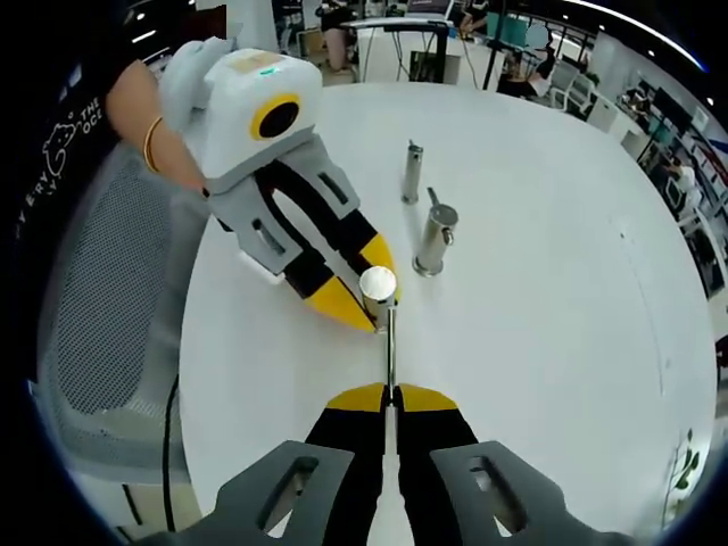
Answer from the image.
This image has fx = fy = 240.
Find the distance between the surface at <314, 171> and the camera. I need it in inches.
~5.5 in.

Need depth of the surface at <225, 108> from the camera. I need it in inches.
~2.4 in.

What's the depth of the surface at <345, 366> in this frame (inches)?
~6.5 in.

From the camera, how far is the surface at <571, 387> (inches)?
~5.8 in.

I want the one farther from the camera, the surface at <257, 184> or the surface at <421, 407>.
The surface at <257, 184>.

How far apart, point to point, are the surface at <225, 108> and the surface at <314, 171> (inches)?
~3.1 in.

I'd like the distance from the camera to the surface at <255, 398>. I need it in inches.
~6.0 in.

